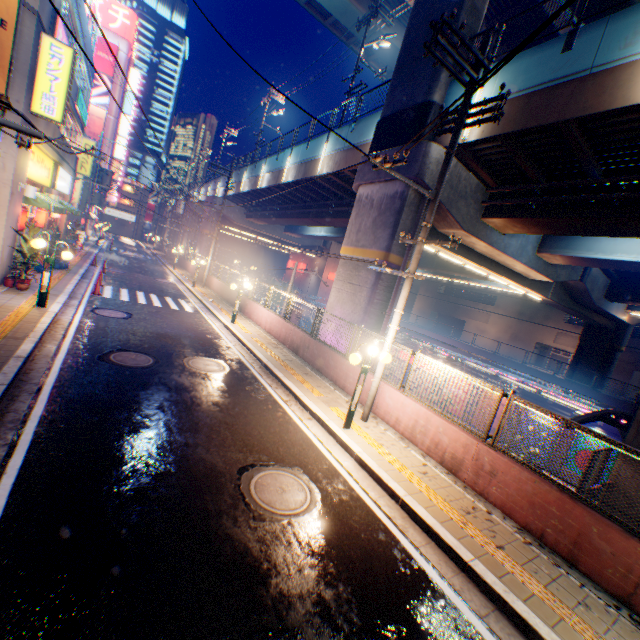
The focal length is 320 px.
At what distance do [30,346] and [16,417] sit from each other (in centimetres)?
297

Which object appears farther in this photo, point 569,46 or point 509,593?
point 569,46

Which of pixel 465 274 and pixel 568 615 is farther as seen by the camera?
pixel 465 274

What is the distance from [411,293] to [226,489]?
66.5 meters

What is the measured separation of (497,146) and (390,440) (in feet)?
35.5

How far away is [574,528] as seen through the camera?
534 centimetres

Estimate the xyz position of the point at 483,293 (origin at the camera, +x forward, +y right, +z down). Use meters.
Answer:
(52.97, 27.06, -4.39)

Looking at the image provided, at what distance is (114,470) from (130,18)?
67.1m

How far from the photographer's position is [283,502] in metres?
5.19

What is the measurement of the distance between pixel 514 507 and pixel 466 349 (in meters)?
28.0

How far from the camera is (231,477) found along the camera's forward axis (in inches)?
213

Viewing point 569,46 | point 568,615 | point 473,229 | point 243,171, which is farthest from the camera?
point 243,171

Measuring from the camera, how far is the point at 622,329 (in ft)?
97.5

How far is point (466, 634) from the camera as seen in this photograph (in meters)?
3.89

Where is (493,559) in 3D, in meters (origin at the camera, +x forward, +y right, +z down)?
(4.98, 2.70, 3.72)

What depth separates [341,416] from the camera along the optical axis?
28.5 ft

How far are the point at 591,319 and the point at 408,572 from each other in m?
31.3

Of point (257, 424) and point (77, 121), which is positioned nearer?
point (257, 424)

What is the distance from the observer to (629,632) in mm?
4348

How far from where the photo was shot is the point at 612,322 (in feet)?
97.4

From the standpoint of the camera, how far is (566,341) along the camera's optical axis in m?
42.8

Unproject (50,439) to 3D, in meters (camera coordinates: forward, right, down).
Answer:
(5.09, -4.29, 1.90)

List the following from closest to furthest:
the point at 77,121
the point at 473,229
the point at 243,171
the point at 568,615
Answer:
1. the point at 568,615
2. the point at 473,229
3. the point at 77,121
4. the point at 243,171
